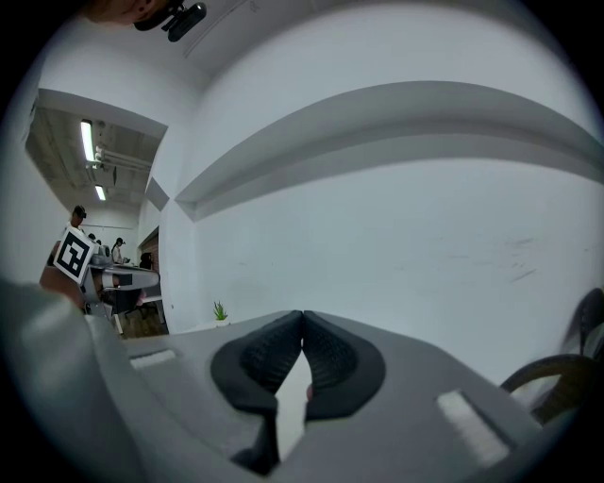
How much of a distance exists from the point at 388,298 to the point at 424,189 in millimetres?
336

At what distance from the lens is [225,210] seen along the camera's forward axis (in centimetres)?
72.1

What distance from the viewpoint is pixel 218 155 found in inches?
20.14

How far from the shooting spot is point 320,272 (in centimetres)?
45.9

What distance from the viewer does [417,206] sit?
332 millimetres

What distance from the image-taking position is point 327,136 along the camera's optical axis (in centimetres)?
45.2

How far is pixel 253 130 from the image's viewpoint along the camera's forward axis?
1.355 ft

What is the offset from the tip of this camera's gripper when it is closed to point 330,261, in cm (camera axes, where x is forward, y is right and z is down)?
(33.9, 9.8, 1.7)

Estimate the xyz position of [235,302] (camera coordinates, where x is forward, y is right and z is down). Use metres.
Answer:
(0.656, -0.345, 0.321)

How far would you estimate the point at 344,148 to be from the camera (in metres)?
0.433

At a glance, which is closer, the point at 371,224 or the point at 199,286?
the point at 371,224

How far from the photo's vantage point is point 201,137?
65.9 cm

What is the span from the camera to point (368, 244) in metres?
0.395

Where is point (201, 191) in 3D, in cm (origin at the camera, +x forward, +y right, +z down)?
(77.9, -65.3, -31.2)

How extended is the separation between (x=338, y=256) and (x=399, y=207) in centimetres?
23.5

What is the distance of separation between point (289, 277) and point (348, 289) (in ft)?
0.709

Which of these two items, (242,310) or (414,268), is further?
(242,310)

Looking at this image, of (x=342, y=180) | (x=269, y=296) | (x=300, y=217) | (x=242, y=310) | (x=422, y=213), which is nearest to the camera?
(x=422, y=213)

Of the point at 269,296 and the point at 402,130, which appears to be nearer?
the point at 402,130

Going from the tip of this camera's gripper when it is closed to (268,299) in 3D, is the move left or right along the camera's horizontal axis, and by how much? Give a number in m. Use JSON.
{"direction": "left", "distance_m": 0.134}

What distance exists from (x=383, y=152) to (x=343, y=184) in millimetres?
173

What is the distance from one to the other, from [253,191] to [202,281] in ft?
2.354

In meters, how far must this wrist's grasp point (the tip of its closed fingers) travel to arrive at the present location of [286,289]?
0.434

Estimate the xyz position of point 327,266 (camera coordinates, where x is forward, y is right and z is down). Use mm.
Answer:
(450, 80, 86)

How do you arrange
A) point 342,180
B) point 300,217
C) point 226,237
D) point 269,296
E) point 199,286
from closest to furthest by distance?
1. point 342,180
2. point 300,217
3. point 269,296
4. point 226,237
5. point 199,286

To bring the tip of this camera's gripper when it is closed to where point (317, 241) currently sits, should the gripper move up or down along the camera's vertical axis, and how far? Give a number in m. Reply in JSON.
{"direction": "up", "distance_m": 0.047}

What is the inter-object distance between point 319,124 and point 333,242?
399 mm
